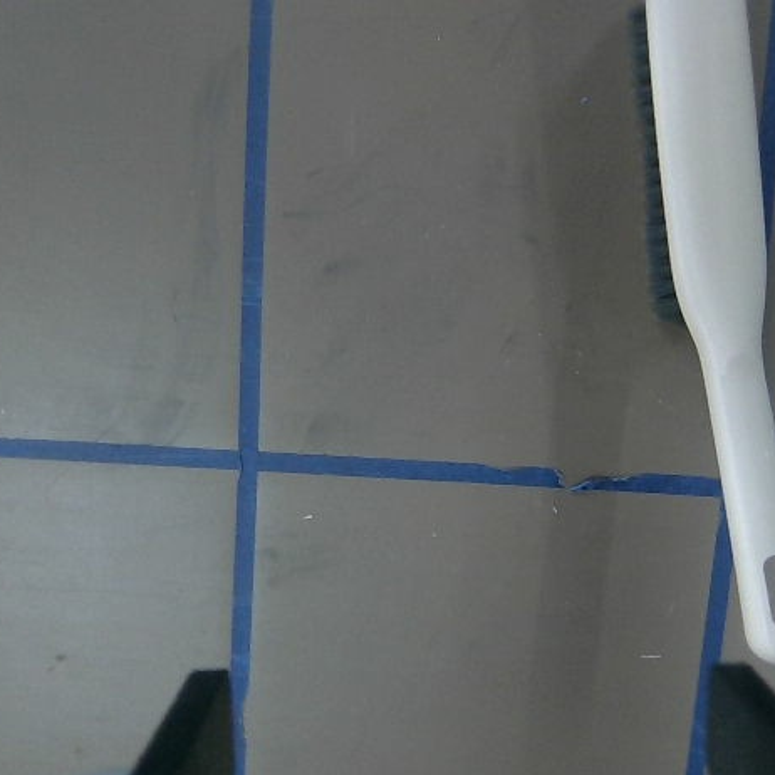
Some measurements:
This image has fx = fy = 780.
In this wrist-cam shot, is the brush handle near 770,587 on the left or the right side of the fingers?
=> right
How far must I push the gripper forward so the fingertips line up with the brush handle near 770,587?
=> ~140 mm
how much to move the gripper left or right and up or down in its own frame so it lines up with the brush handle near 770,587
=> right: 129 mm, then down: 27 mm
